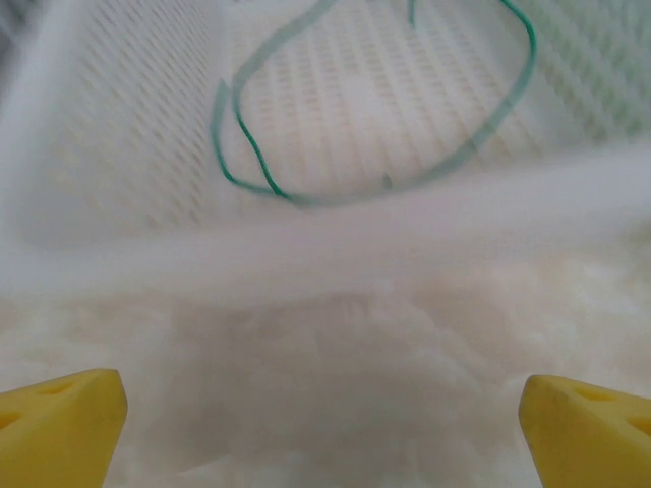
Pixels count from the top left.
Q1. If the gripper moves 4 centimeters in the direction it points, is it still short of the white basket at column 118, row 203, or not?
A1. Yes.

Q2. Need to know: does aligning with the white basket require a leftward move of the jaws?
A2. Yes.

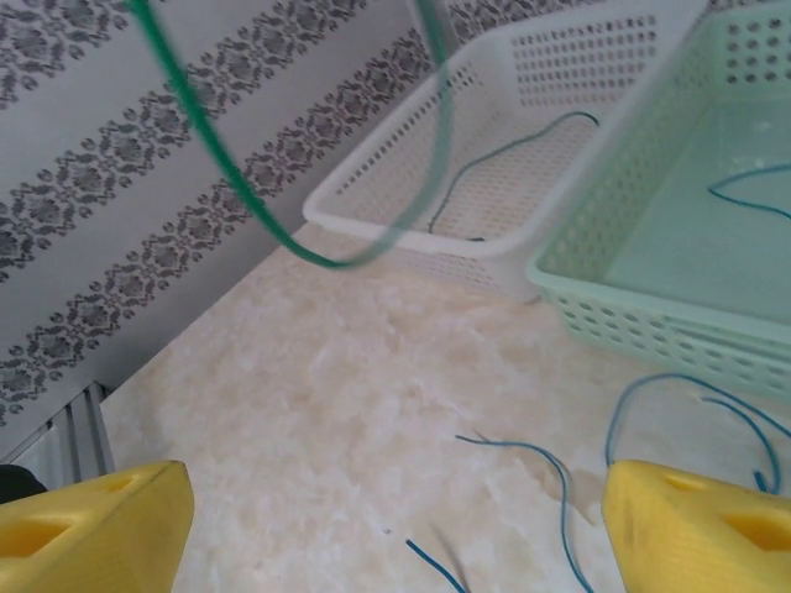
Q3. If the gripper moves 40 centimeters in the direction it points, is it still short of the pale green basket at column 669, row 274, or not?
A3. No.

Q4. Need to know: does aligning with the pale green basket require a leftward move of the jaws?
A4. No.

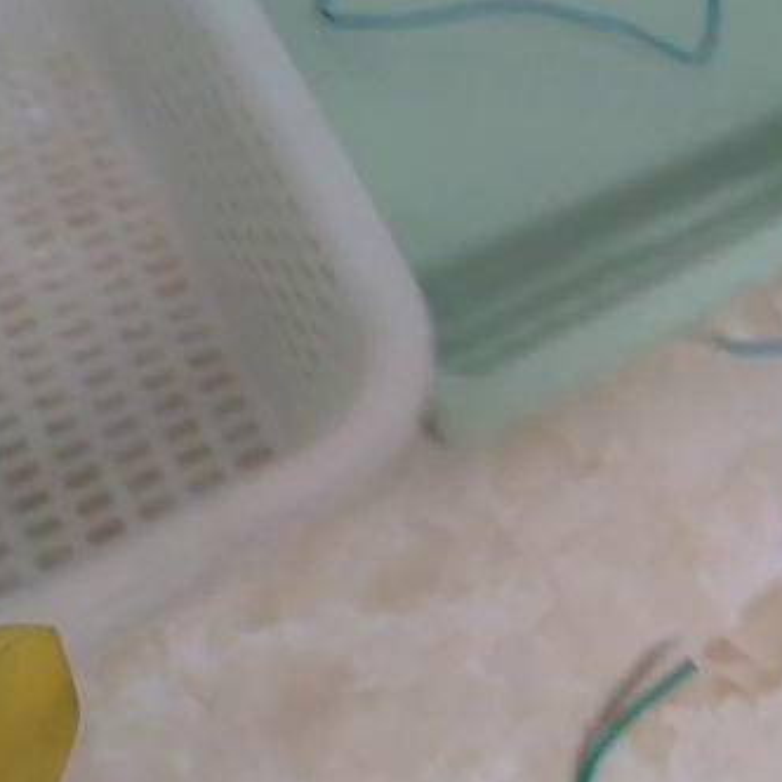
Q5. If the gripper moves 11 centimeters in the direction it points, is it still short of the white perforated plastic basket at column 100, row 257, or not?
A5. Yes.

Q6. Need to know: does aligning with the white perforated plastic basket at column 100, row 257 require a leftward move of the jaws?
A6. Yes.

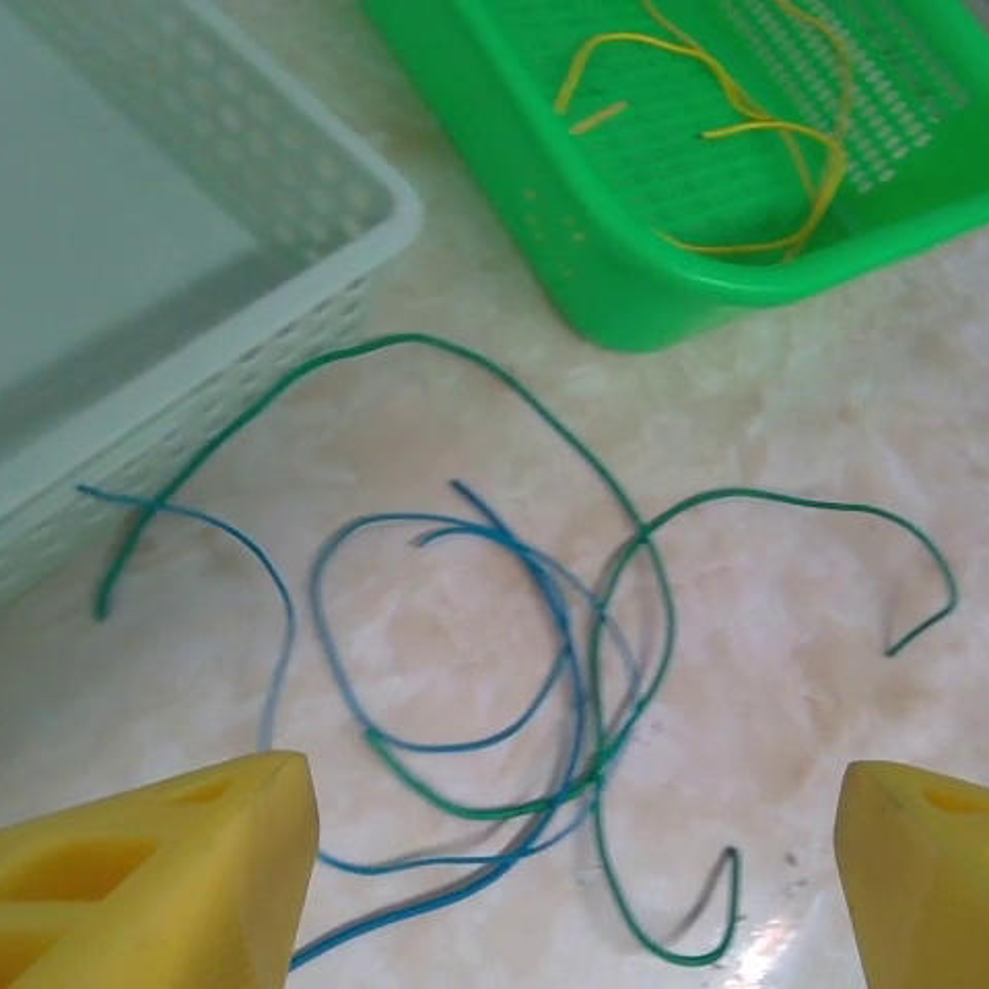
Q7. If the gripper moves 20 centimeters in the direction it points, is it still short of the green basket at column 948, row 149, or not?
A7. Yes.

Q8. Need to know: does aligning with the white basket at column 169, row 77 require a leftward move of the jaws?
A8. Yes.

